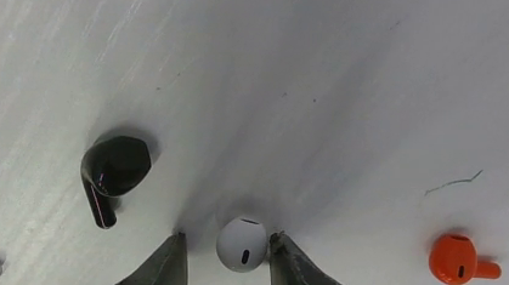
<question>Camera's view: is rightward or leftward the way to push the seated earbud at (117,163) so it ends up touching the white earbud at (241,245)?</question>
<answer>rightward</answer>
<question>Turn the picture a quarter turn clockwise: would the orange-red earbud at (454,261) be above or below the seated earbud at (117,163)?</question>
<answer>below</answer>
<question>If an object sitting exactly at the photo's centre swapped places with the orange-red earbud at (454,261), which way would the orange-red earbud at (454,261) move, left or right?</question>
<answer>left</answer>
